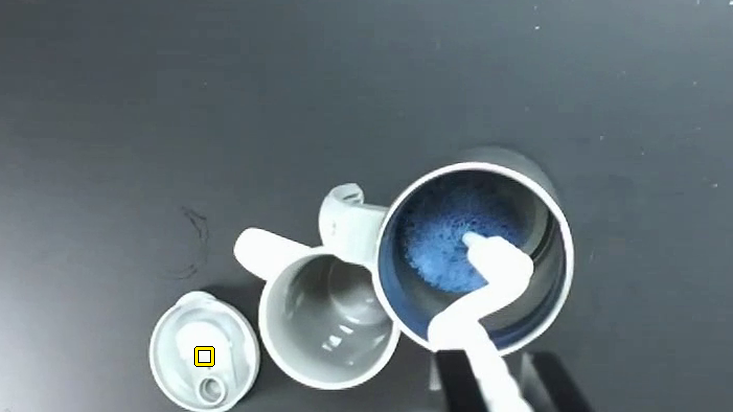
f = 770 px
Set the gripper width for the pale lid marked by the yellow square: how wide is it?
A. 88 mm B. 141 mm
A
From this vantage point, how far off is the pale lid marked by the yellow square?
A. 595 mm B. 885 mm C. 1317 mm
A
